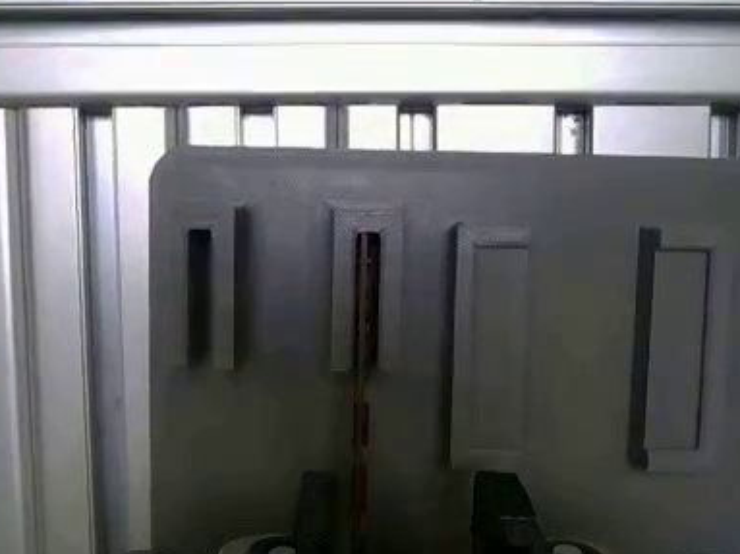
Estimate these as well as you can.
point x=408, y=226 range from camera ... 183 millimeters
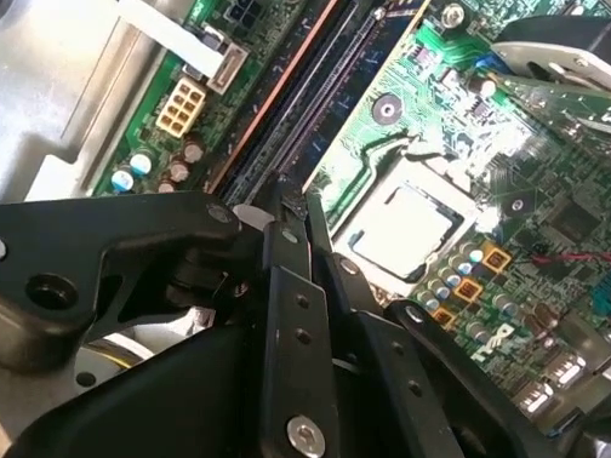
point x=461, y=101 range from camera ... 191 millimeters
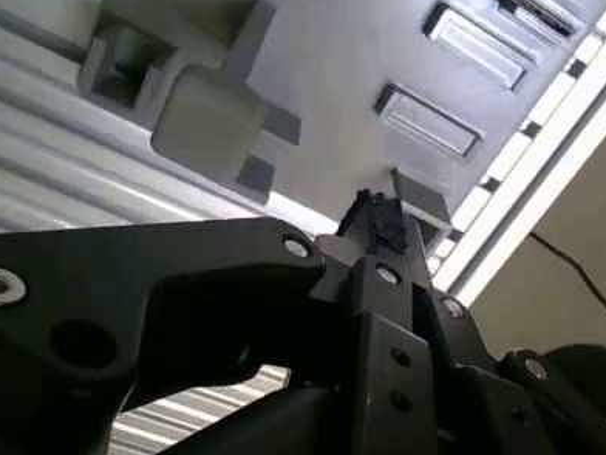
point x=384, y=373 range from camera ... 85 millimeters
